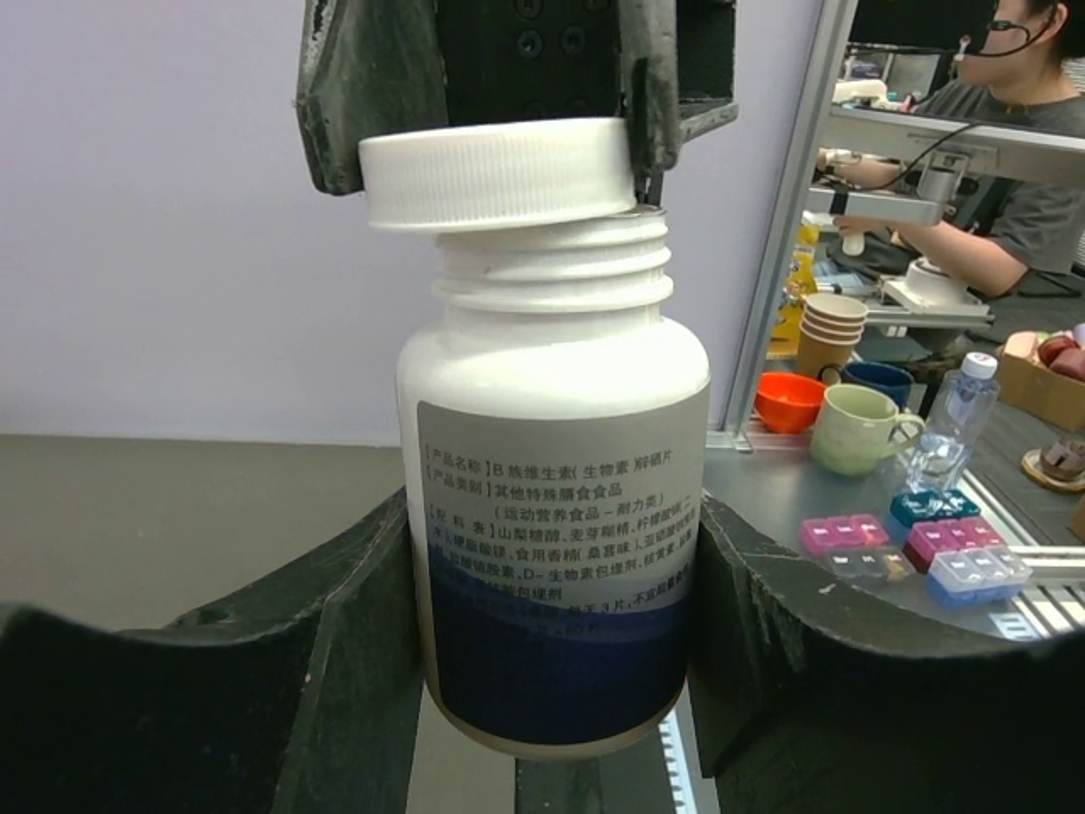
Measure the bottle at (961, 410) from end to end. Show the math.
Actual size ≈ 16.4 cm
Opposite edges: (929, 488), (985, 355)
Apparent size = √((985 - 929)² + (488 - 355)²) = 144 px
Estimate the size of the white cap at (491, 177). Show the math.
Actual size ≈ 3.5 cm
Opposite edges: (366, 188), (629, 165)
Apparent size = √((629 - 366)² + (188 - 165)²) = 264 px
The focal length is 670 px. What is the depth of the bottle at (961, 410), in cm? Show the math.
Depth = focal length × actual size / apparent size = 670 × 16.4 / 144 = 76.3 cm
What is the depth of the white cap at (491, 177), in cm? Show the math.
Depth = focal length × actual size / apparent size = 670 × 3.5 / 264 = 8.9 cm
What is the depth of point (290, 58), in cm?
65.8
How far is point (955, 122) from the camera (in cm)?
77.8
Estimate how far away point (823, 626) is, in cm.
7.1
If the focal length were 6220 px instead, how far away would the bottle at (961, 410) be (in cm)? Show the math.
Depth = focal length × actual size / apparent size = 6220 × 16.4 / 144 = 708.4 cm
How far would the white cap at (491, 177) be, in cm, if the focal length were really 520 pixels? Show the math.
Depth = focal length × actual size / apparent size = 520 × 3.5 / 264 = 6.9 cm
